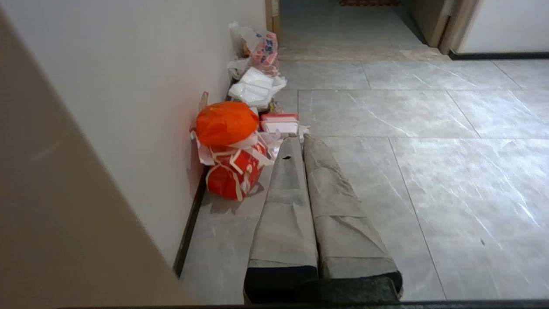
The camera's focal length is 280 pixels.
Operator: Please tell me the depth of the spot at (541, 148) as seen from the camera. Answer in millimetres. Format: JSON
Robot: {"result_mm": 1204}
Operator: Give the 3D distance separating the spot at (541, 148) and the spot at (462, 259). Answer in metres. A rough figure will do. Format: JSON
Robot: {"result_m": 0.75}
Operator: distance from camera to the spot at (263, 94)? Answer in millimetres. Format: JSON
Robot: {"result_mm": 1361}
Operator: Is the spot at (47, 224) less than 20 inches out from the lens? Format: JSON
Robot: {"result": true}
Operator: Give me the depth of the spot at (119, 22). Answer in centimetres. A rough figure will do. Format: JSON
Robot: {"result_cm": 57}
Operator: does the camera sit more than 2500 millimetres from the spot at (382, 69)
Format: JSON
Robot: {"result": false}
